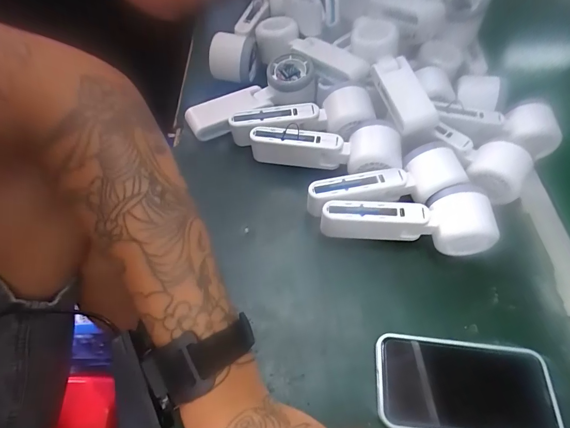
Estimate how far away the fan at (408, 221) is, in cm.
35.3
